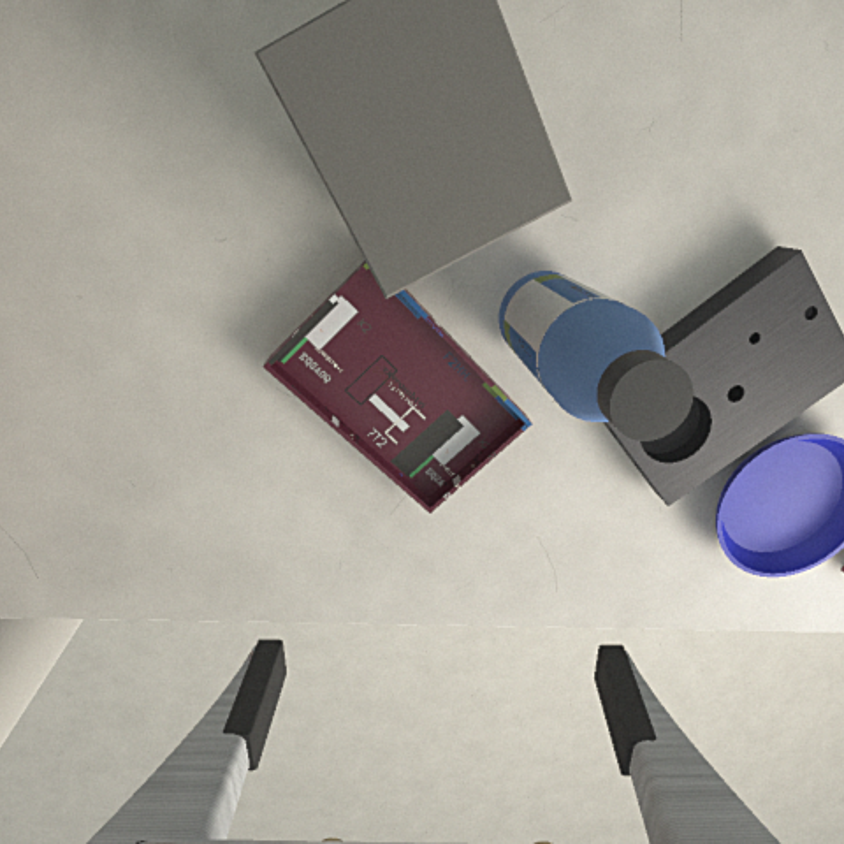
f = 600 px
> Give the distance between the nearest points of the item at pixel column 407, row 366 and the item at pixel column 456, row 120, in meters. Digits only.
0.005
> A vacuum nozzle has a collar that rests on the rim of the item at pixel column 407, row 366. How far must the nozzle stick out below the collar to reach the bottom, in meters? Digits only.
0.013
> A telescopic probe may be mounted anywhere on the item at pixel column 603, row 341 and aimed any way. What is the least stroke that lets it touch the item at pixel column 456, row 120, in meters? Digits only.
0.050
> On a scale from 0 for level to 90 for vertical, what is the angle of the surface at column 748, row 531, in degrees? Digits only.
0
